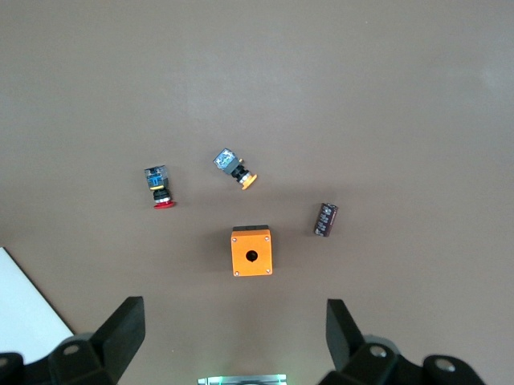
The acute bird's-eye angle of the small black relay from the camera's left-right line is 73°.
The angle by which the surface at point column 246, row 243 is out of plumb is 84°.
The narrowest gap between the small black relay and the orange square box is 8.8 centimeters.
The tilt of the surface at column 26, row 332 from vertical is 2°.
